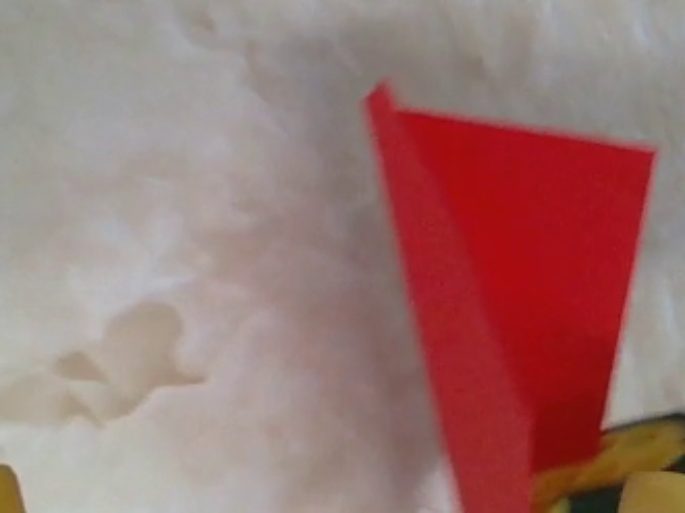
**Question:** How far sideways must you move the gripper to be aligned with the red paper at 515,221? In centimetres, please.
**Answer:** 5.5 to the right

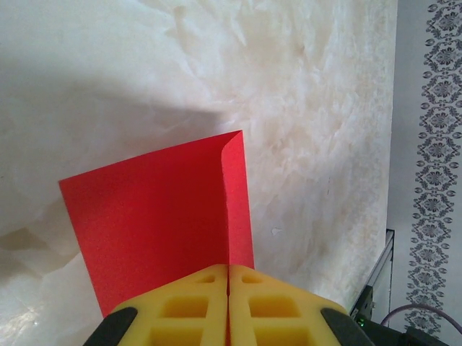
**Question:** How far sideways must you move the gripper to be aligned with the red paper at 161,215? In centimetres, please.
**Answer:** 2.7 to the left

